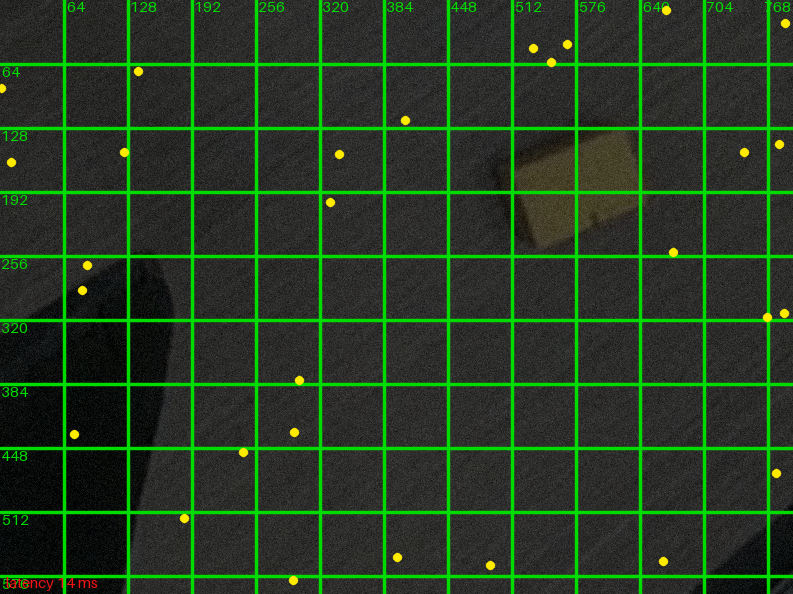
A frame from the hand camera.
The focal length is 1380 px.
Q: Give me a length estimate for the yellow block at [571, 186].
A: Looks like 3.6 centimetres.
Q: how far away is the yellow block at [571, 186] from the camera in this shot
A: 34.4 centimetres or so.
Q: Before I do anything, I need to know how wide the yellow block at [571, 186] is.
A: Something like 2.3 centimetres.
